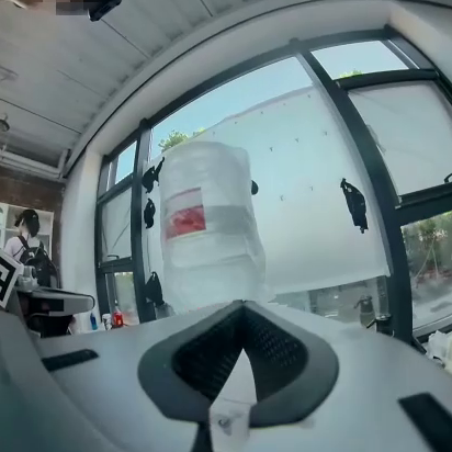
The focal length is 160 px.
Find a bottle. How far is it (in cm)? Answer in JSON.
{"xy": [205, 230], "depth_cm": 34.5}
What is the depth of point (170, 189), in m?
0.390
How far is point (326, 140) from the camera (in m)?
0.865
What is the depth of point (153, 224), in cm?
136.5
